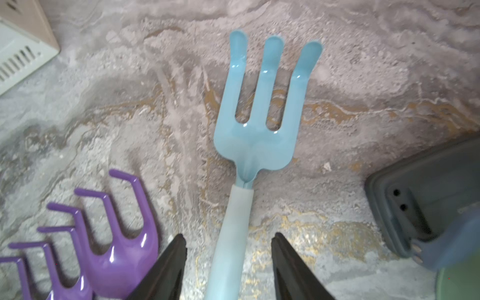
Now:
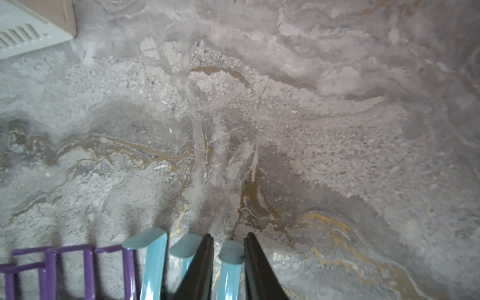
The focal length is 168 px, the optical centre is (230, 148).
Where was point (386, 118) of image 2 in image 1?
[276, 13]
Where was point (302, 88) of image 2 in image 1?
[218, 18]
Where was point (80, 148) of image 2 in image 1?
[81, 125]
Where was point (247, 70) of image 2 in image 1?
[180, 22]
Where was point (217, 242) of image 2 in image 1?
[199, 145]
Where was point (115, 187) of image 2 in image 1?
[114, 141]
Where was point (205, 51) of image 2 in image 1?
[150, 23]
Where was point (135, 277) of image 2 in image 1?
[148, 202]
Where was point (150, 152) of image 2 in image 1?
[132, 104]
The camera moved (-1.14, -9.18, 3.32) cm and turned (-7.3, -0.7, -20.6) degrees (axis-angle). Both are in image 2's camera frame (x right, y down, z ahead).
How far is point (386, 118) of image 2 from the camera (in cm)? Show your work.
In image 1: (276, 13)
Lens distortion: small, but non-square pixels can throw off triangulation
Estimated depth: about 10.2 cm
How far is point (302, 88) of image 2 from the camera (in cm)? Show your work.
In image 1: (218, 18)
Lens distortion: small, but non-square pixels can throw off triangulation
Estimated depth: about 10.7 cm
